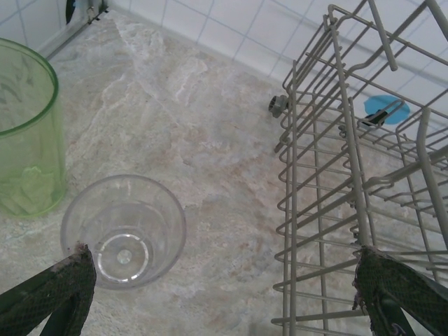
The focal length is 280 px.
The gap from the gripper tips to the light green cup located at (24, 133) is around 5.5 inches.
